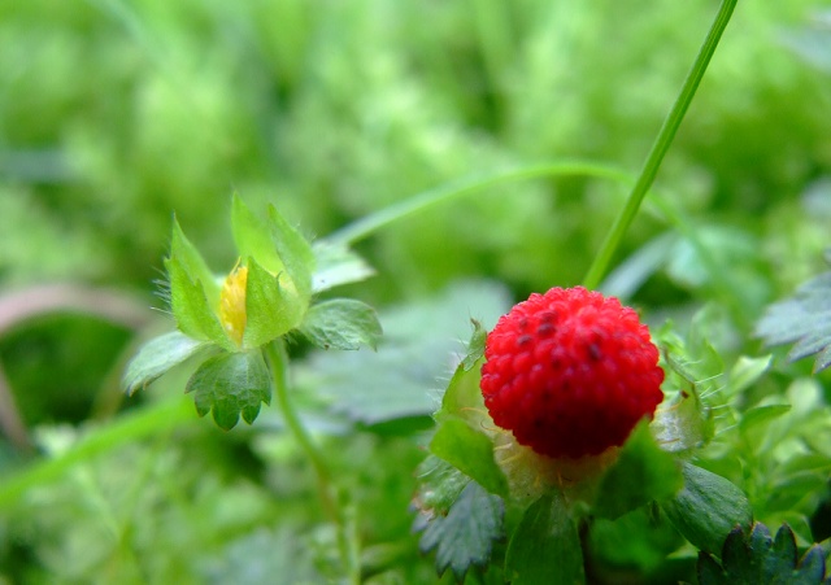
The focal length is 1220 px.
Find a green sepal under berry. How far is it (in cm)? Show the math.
Pixel: (468, 431)
Edge pixels: (474, 331), (492, 493)
Span in the image = √((492 - 474)² + (493 - 331)²) = 163 px
True span ≈ 1.1 cm
Distance from the camera = focal length · true span / span in the image = 1220 · 1.1 / 163 = 8.2 cm
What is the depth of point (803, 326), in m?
0.09
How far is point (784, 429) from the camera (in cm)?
9.8
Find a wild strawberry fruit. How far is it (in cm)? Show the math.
Pixel: (570, 372)
Edge pixels: (482, 372), (662, 372)
Span in the image = 662 - 482 = 180 px
True span ≈ 1.2 cm
Distance from the camera = focal length · true span / span in the image = 1220 · 1.2 / 180 = 8.1 cm
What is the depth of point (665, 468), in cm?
7.7
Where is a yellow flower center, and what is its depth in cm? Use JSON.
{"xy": [234, 304], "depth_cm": 9.2}
